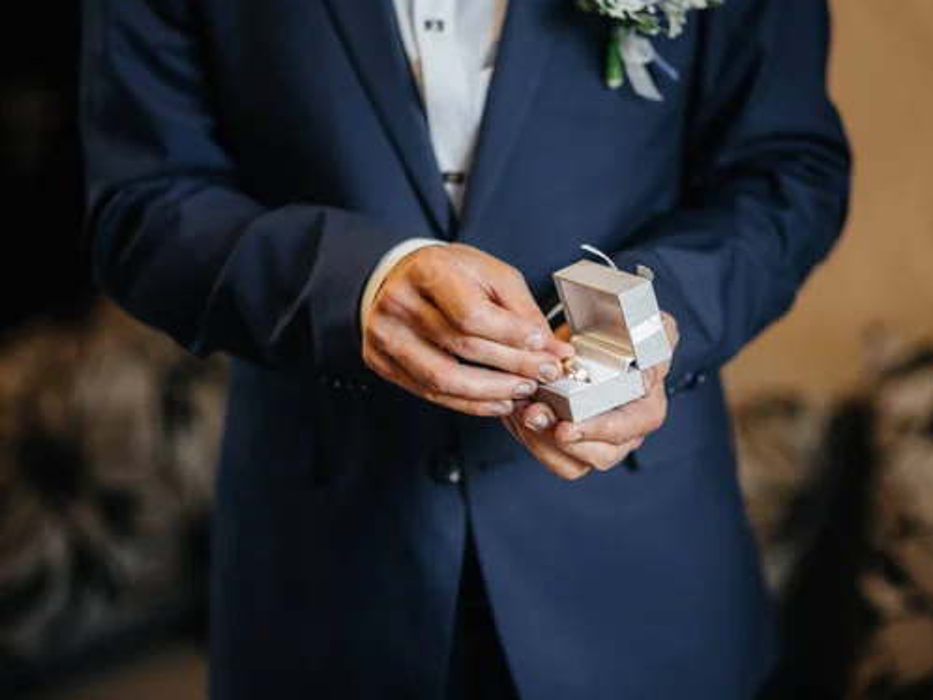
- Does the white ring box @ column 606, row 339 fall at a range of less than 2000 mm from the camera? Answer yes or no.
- yes
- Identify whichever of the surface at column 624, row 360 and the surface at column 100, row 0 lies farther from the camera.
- the surface at column 100, row 0
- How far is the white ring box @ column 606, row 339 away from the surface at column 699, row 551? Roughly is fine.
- 286 mm
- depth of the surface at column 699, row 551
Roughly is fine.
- 1230 mm
